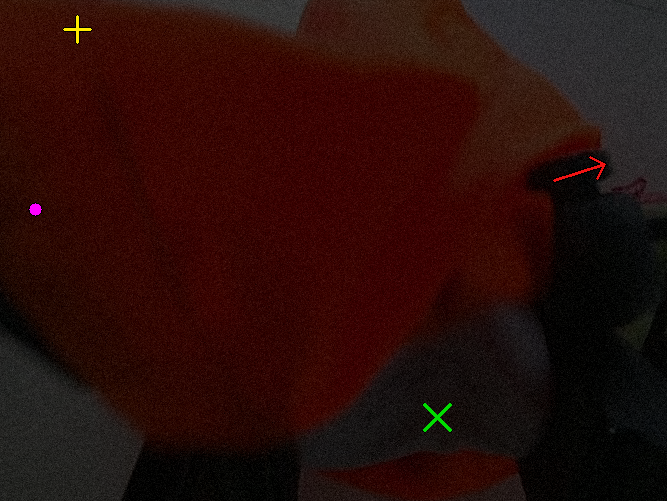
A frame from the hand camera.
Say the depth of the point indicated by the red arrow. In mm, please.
Roughly 63 millimeters
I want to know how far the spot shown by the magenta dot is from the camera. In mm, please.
Roughly 50 millimeters
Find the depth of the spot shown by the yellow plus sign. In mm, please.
Roughly 50 millimeters
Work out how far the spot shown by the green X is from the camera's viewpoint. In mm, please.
Roughly 70 millimeters
